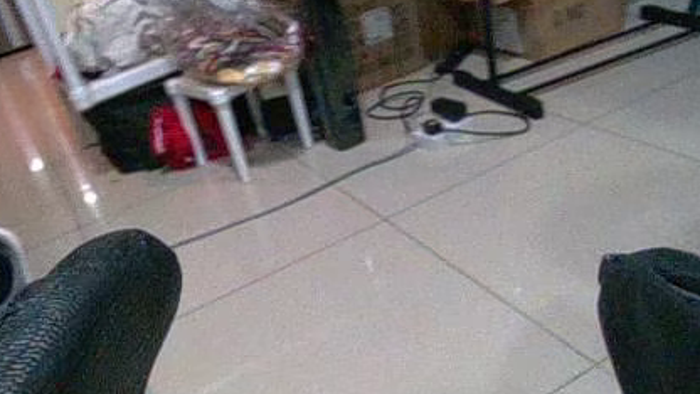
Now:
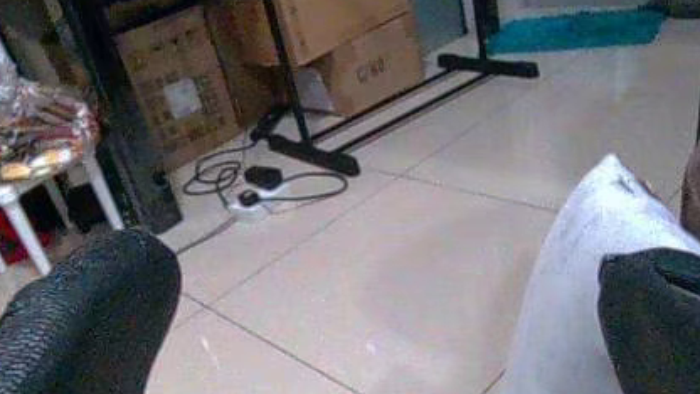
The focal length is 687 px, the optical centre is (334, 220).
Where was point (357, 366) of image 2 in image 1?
[523, 292]
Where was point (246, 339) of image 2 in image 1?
[420, 253]
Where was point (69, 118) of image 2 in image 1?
[281, 33]
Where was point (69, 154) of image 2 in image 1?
[278, 66]
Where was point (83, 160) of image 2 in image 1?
[286, 74]
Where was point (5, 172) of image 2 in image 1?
[221, 76]
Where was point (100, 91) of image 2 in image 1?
[312, 11]
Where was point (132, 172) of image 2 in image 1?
[326, 90]
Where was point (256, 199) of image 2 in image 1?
[439, 129]
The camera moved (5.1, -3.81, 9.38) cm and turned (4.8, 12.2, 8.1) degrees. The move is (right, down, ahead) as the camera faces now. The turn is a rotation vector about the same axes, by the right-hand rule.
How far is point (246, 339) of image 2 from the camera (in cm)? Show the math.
In image 1: (420, 253)
Lens distortion: small
With the camera's turn undone = (420, 253) rotated by (-4.8, -12.2, -8.1) degrees = (282, 309)
Parallax in x = 282 − 246 = 36 px
Pixels from centre = 282 − 334 = -52 px
Depth = (focal length × move right − pixels from centre × move ahead) / parallax = (687 × 5.1 − (-52) × 9.38) / 36 = (3503.7 − (-487.76)) / 36 = 3991.46 / 36 = 110.9 cm
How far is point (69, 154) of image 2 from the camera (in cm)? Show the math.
In image 1: (278, 66)
Lens distortion: small
With the camera's turn undone = (278, 66) rotated by (-4.8, -12.2, -8.1) degrees = (110, 140)
Parallax in x = 110 − 69 = 41 px
Pixels from centre = 110 − 334 = -224 px
Depth = (focal length × move right − pixels from centre × move ahead) / parallax = (687 × 5.1 − (-224) × 9.38) / 41 = (3503.7 − (-2101.12)) / 41 = 5604.82 / 41 = 136.7 cm
